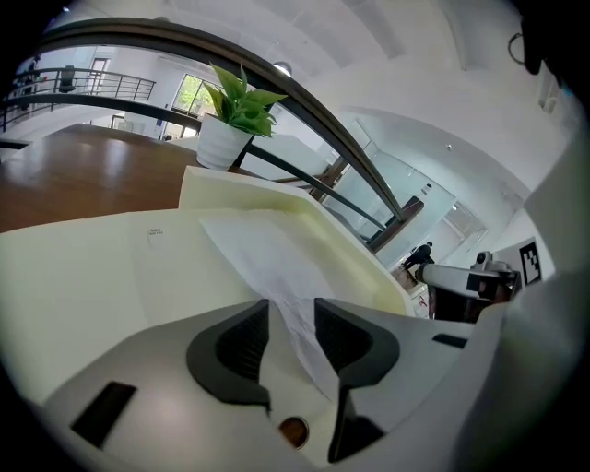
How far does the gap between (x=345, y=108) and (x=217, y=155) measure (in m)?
3.348

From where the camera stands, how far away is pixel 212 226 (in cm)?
14.2

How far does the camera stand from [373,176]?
620 millimetres

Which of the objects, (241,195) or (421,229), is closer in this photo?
(241,195)

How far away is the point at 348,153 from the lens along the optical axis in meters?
0.492

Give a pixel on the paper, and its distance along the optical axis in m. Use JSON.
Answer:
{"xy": [268, 262], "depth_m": 0.148}

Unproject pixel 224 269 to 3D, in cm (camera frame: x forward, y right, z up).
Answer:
(12.9, -6.9, -3.6)

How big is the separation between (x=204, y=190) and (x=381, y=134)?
4058 mm

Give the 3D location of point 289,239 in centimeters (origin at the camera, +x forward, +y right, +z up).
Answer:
(16.6, -0.5, -0.6)

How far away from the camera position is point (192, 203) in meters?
0.137

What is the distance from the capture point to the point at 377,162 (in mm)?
3283

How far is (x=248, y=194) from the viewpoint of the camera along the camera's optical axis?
0.562ft

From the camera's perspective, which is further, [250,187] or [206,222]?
[250,187]

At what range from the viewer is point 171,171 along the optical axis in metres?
0.174

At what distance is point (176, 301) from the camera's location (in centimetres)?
7.9

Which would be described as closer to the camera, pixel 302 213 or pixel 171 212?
pixel 171 212

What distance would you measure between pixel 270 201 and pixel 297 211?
62mm

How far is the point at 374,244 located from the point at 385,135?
306.0cm
